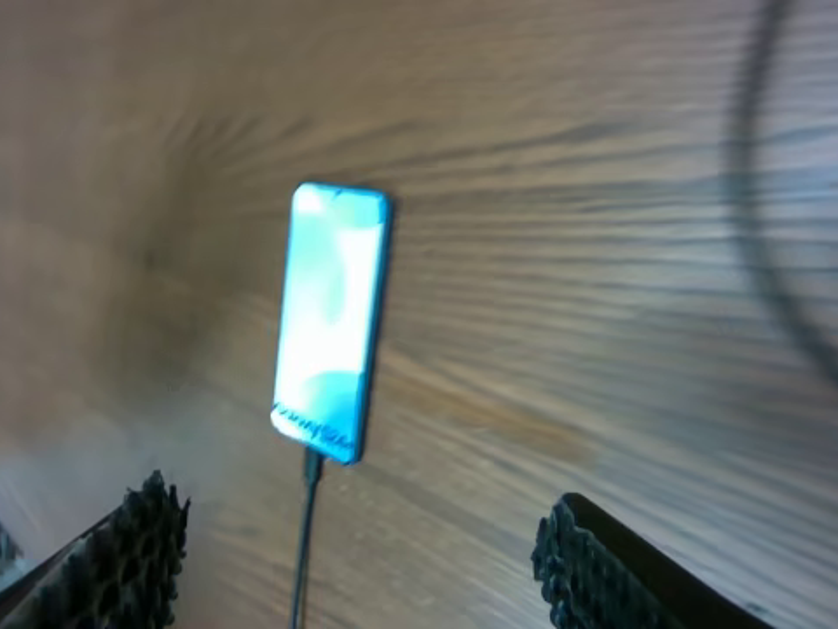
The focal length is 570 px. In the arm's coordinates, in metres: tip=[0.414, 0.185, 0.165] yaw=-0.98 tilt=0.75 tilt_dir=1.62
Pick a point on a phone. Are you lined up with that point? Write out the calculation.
Phone: pixel (337, 212)
Going straight down, the gripper lands at: (644, 376)
Error right in the picture ≈ -0.164 m
Error up in the picture ≈ 0.075 m
Picture right, in the arm's axes = (cos(yaw), sin(yaw)) = (cos(-0.98), sin(-0.98)) = (0.557, -0.830)
Picture up, in the arm's axes = (-sin(yaw), cos(yaw)) = (0.830, 0.557)
Move = error right * picture right + error up * picture up = -0.164 * (0.557, -0.830) + 0.075 * (0.830, 0.557) = (-0.029, 0.178) m
Target = tip + move = (0.414, 0.185) + (-0.029, 0.178) = (0.385, 0.363) m
Distance to move = sqrt((-0.029)^2 + 0.178^2) = 0.180 m
Lined up (within 0.02 m)? 0.180 >= 0.02, so no
